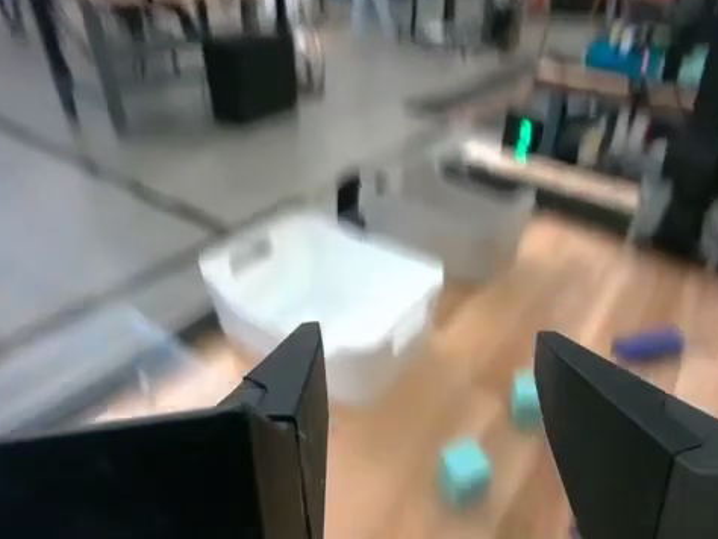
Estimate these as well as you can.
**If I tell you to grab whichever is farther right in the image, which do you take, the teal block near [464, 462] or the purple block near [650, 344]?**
The purple block.

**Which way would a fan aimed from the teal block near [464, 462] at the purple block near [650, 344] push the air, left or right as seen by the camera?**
Right.

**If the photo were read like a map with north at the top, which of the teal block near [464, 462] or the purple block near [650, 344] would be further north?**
The purple block.

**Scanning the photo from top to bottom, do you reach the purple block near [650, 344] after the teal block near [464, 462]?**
No.

